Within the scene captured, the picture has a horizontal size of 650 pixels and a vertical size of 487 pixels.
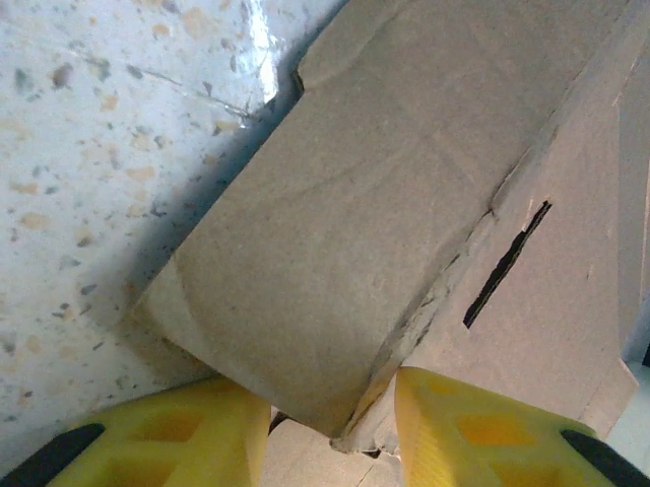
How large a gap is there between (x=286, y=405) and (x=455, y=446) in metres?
0.030

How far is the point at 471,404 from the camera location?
7.1 cm

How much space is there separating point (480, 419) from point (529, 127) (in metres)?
0.061

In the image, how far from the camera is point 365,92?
0.073 meters

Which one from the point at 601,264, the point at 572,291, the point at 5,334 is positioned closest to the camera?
the point at 5,334

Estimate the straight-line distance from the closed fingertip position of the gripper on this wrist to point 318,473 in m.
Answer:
0.042

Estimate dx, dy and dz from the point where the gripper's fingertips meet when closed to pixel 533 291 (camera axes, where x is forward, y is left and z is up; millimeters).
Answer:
(74, -88, 13)

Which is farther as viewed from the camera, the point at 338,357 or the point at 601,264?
the point at 601,264

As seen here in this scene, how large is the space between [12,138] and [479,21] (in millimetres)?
85

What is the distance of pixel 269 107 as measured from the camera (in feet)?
0.237

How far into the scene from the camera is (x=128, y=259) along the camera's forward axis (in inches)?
2.52

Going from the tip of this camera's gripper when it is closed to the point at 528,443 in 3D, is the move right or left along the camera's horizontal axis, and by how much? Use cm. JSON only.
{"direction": "right", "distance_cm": 3.0}

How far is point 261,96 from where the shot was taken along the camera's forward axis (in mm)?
70

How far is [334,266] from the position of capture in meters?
0.070

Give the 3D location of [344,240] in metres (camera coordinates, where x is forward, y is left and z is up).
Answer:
(0.070, -0.003, 0.000)

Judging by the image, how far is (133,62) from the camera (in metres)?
0.056

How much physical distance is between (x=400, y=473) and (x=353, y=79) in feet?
0.475

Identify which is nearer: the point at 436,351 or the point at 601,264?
the point at 436,351

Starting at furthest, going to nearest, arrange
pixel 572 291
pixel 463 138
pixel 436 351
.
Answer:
pixel 572 291 → pixel 436 351 → pixel 463 138

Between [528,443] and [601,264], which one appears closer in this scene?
[528,443]

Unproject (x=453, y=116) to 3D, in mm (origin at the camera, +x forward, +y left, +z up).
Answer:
(78, -26, 25)

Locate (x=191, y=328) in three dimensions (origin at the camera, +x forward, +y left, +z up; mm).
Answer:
(67, 23, -14)

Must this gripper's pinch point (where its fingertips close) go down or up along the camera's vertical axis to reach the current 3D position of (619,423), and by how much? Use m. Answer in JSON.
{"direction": "down", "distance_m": 0.151}

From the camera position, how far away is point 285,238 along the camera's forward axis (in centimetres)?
6.8

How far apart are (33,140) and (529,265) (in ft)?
0.523

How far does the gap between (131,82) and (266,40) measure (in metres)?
0.024

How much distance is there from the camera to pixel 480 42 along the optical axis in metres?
0.081
